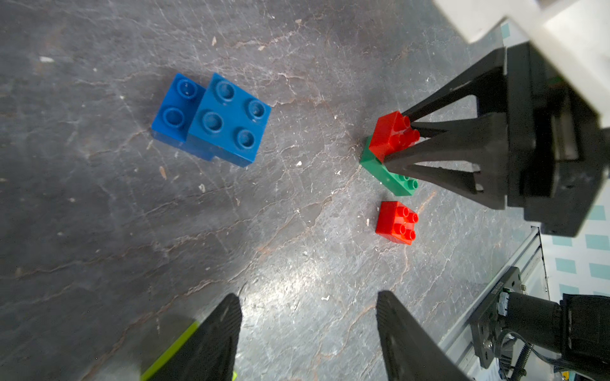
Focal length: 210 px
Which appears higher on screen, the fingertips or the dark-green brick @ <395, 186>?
The dark-green brick @ <395, 186>
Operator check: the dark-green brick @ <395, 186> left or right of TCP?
Right
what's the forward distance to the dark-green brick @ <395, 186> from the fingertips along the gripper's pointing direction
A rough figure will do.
Roughly 5 in
